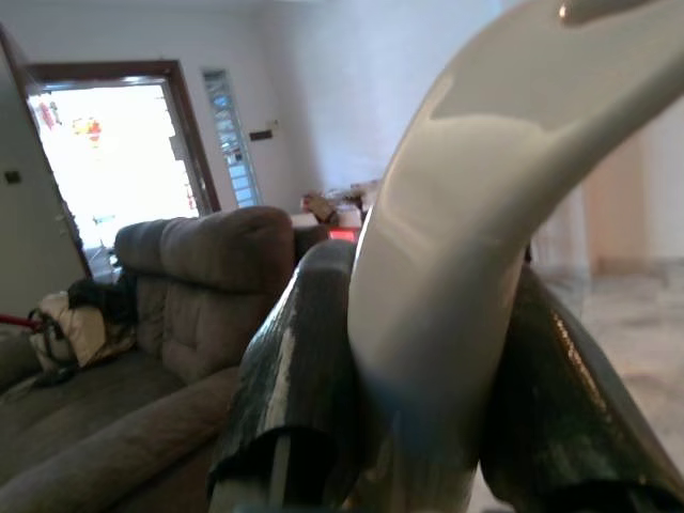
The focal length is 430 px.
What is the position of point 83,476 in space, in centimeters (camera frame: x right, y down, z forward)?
(-49.1, 42.9, 82.6)

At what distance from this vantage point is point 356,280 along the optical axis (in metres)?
0.060

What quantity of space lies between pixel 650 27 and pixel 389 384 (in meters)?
0.057

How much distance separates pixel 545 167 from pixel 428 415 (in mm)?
41

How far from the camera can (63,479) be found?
822 millimetres

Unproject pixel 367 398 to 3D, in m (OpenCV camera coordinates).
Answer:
(0.004, 0.021, 0.062)

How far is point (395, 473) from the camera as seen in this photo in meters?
0.063

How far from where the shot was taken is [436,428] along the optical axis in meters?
0.061

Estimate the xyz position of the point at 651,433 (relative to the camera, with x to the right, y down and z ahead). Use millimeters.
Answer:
(46, 27, 64)

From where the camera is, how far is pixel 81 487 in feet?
2.658

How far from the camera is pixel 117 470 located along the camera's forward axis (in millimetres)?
837

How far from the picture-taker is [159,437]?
2.933 ft

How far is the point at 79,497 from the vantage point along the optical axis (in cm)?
80.2

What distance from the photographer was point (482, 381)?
6.0 cm
